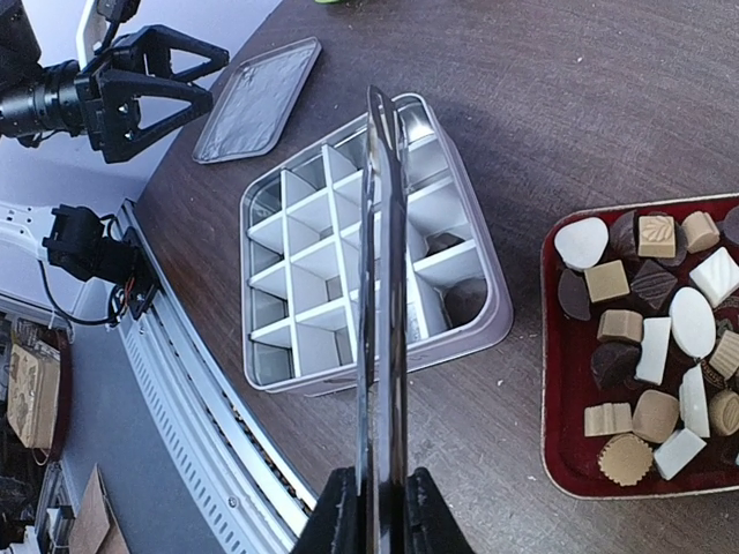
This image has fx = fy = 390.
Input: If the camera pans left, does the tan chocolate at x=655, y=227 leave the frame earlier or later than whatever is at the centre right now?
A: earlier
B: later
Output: A
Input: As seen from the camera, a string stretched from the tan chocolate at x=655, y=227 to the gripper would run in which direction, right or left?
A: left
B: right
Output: A
